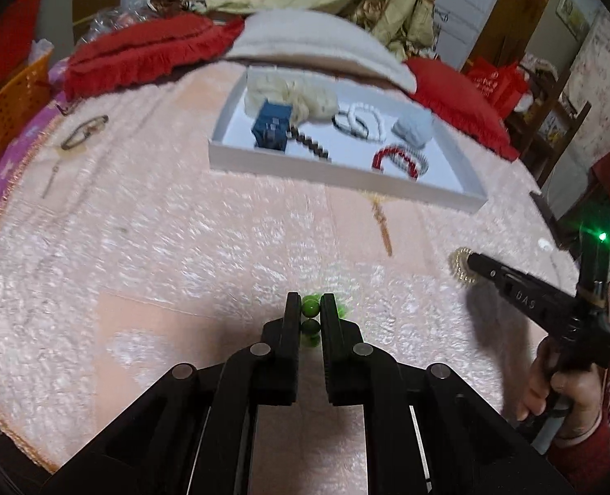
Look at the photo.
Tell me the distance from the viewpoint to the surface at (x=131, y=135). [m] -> 0.228
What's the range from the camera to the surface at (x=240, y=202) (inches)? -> 8.3
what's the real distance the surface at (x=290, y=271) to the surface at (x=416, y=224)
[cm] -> 14.6
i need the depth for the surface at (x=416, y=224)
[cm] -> 24.6
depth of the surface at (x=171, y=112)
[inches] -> 10.2
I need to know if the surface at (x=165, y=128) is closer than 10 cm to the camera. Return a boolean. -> false
